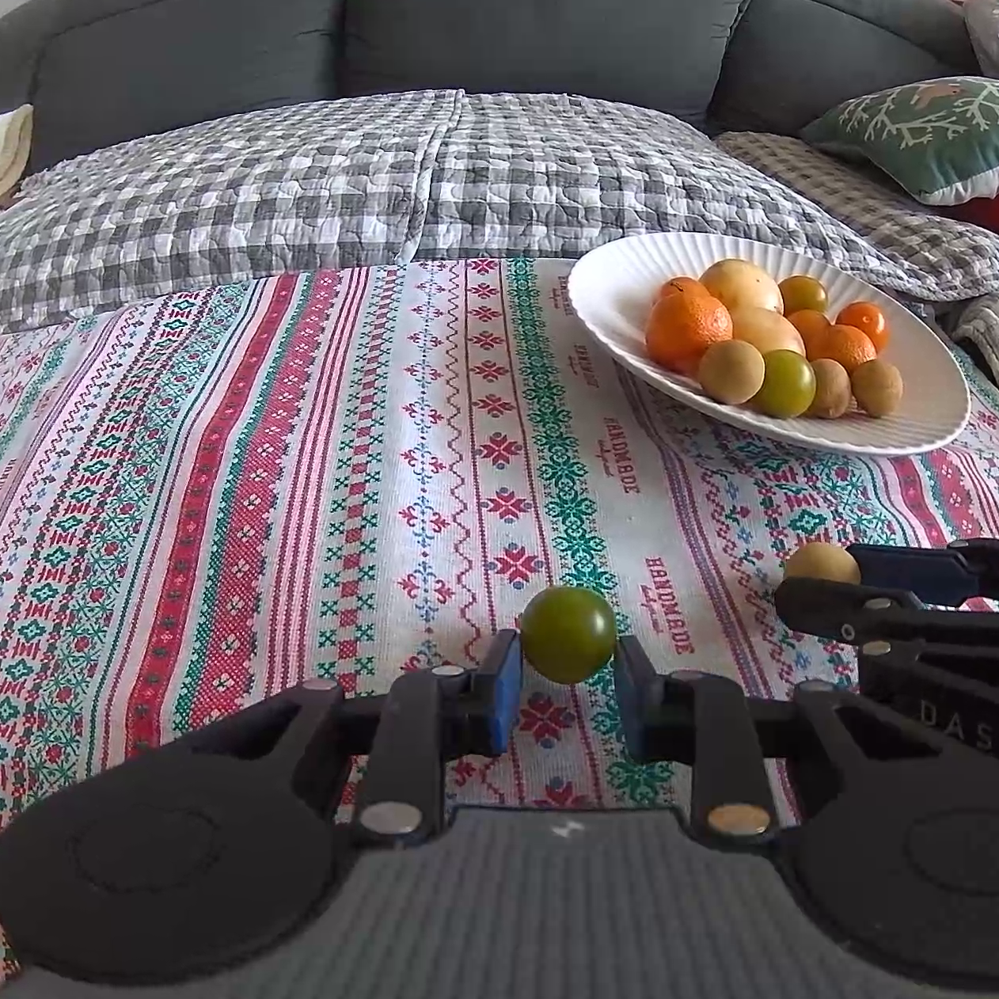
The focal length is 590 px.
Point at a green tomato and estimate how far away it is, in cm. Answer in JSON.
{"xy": [568, 625], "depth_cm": 14.8}
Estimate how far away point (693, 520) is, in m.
0.224
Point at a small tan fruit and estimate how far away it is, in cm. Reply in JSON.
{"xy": [876, 382], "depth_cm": 23.7}
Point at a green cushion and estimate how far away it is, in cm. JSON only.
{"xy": [955, 139], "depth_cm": 39.4}
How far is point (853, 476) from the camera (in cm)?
24.2
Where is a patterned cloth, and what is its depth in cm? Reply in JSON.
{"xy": [221, 496], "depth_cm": 20.1}
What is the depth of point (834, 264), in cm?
36.1
